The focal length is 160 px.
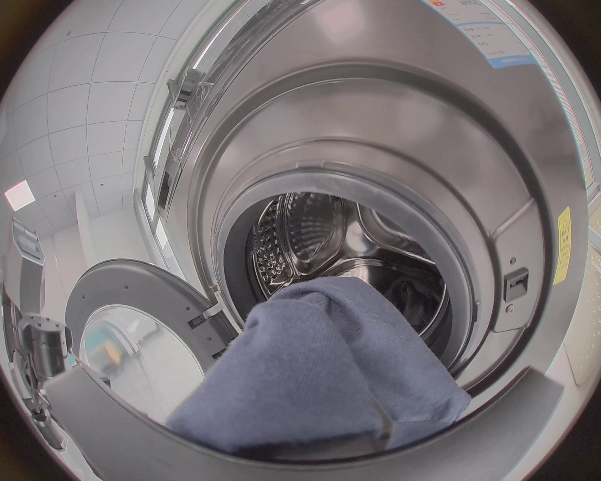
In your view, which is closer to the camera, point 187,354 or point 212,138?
point 212,138

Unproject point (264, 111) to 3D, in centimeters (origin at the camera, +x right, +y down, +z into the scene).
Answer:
(-3.0, -10.4, 11.0)

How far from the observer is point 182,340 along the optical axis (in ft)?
0.722

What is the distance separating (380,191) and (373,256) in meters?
0.338

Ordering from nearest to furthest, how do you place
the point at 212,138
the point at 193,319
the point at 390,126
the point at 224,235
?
1. the point at 390,126
2. the point at 212,138
3. the point at 224,235
4. the point at 193,319

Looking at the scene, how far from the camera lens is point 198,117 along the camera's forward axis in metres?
0.139

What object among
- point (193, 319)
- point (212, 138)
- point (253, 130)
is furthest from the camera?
point (193, 319)

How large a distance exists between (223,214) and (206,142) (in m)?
0.086

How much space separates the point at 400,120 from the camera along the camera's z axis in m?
0.072

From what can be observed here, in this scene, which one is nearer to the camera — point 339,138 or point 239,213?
point 339,138

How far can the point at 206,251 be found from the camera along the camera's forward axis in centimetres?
24.1

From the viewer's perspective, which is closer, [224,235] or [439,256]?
[439,256]

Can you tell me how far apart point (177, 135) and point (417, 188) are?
0.893 ft

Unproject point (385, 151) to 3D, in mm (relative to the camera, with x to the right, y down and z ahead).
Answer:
(52, -54, 85)

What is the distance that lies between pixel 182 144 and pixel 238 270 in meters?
0.206

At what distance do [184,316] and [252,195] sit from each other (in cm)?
25.1

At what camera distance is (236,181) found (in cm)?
15.6

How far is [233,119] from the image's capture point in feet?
0.408

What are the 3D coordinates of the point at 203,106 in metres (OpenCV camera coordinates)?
(-0.107, -0.145, 0.129)

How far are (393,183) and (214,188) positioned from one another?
18.6 centimetres

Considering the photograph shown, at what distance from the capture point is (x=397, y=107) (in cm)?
6.9

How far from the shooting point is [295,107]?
99 millimetres

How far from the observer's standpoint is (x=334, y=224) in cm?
42.1
